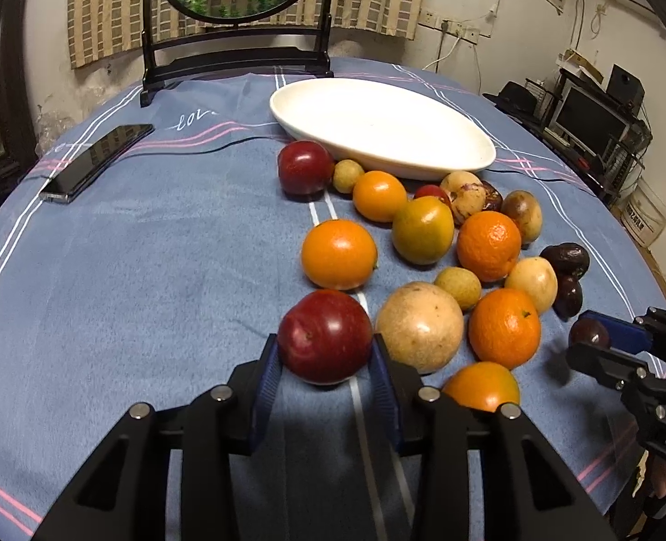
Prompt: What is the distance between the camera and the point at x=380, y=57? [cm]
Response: 94.1 cm

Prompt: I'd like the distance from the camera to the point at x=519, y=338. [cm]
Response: 11.1 cm

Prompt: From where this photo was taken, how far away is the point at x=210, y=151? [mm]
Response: 229 mm

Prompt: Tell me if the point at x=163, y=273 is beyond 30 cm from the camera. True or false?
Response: False

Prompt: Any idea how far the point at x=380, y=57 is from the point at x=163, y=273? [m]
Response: 1.257 m

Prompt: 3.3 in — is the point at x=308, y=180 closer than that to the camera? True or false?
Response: False

